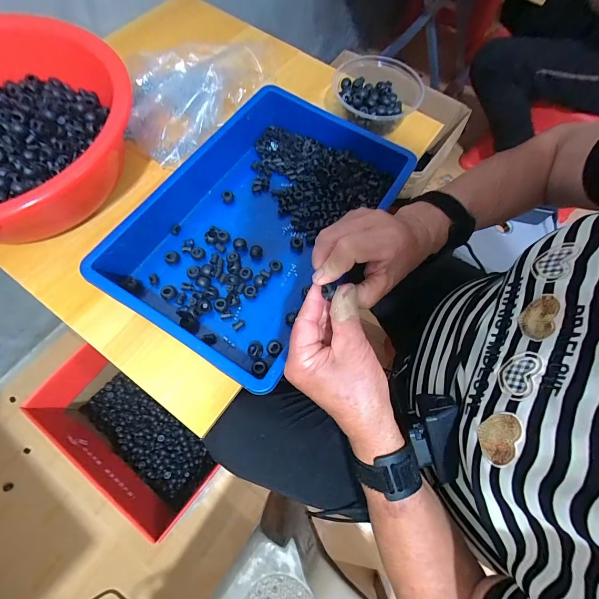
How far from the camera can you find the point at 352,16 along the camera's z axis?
120.9 centimetres

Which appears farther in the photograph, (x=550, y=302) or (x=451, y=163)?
(x=451, y=163)

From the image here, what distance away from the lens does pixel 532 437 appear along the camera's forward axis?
0.193 metres

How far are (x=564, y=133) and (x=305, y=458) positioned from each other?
1.412 feet

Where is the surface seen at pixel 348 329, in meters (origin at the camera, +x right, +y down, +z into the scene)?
(0.038, 0.023, 0.244)

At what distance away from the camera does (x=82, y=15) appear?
1.846 feet

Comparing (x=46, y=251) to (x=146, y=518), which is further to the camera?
(x=146, y=518)

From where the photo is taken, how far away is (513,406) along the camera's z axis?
211mm

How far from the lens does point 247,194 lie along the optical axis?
1.501 feet

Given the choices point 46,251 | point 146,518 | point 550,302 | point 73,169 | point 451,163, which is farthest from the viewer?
point 451,163

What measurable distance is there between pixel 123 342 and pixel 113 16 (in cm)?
65.3

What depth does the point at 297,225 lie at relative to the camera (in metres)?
0.429

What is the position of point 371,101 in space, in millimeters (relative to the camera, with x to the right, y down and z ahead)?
(109, -303, 476)

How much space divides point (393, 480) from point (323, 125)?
444 mm

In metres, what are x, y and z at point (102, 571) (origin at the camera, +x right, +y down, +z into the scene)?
(-0.434, 0.599, 0.688)

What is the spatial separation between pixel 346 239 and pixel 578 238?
0.563 feet

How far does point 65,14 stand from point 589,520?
0.920m

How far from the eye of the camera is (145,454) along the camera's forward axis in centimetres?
70.4

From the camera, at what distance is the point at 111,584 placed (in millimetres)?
680

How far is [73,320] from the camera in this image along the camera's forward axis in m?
0.379

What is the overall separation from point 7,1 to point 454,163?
1262 mm

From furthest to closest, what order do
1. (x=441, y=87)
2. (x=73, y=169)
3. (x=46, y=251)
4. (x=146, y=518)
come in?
(x=441, y=87) > (x=146, y=518) > (x=46, y=251) > (x=73, y=169)

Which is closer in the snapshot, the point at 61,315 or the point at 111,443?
the point at 61,315
